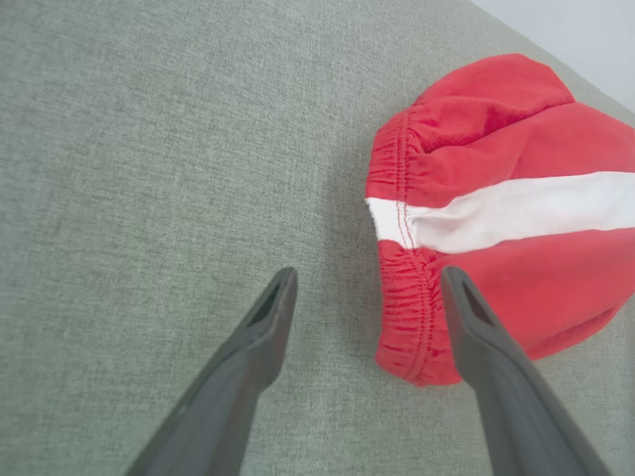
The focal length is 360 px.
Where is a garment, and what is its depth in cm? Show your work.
Pixel: (509, 189)
Endpoints: (455, 71), (538, 357)
Span in the image = sqrt((538 - 455)**2 + (357 - 71)**2) = 298 px
True span ~ 16.7 cm
Distance from the camera = focal length * true span / span in the image = 360 * 16.7 / 298 = 20.2 cm
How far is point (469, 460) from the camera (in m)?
0.186
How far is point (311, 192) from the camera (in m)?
0.173
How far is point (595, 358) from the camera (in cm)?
25.8
